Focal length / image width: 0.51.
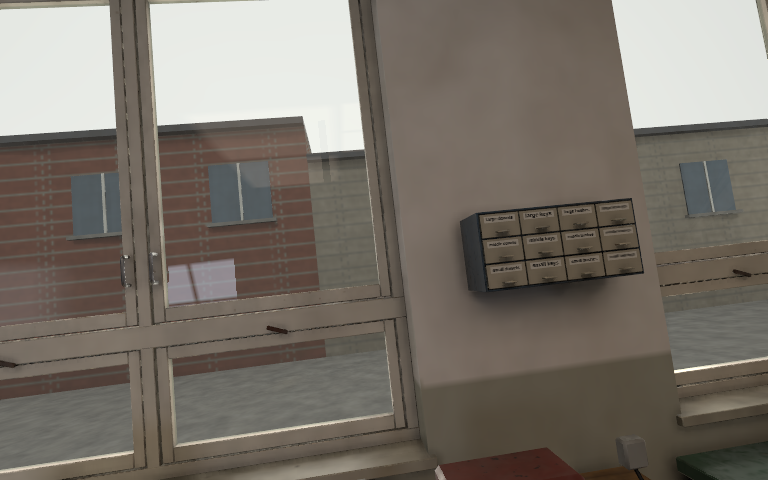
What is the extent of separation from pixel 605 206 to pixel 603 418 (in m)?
0.67

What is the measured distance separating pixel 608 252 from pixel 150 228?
4.626 feet

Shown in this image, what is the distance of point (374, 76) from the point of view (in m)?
1.44

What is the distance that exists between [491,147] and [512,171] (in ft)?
0.34

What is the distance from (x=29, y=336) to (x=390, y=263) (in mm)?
1146

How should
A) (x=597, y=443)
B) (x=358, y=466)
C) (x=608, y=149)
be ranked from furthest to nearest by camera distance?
(x=608, y=149), (x=597, y=443), (x=358, y=466)

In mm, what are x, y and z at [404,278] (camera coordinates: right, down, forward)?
(68, 127, 1336)

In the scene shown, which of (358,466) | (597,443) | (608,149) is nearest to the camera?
(358,466)

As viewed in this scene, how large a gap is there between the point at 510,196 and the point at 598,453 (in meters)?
0.85

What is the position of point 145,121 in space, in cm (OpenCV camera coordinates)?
(-79.5, -39.5, 135.1)

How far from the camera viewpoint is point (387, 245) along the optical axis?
138.7cm

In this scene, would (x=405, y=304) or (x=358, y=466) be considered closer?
(x=358, y=466)

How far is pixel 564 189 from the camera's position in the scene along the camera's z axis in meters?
1.33

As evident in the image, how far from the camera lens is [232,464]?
1.27m

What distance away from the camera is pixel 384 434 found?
1321 millimetres

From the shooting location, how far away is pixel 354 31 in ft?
4.77

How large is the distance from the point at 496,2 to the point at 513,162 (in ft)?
1.83

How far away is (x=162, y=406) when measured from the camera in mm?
1270

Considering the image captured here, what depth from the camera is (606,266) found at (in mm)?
1146

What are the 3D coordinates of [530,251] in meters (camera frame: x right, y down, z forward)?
(0.408, 0.032, 1.129)

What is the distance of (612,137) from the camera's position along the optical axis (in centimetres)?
137.1

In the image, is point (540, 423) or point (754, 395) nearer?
point (540, 423)

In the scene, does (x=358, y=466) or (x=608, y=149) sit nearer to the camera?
(x=358, y=466)
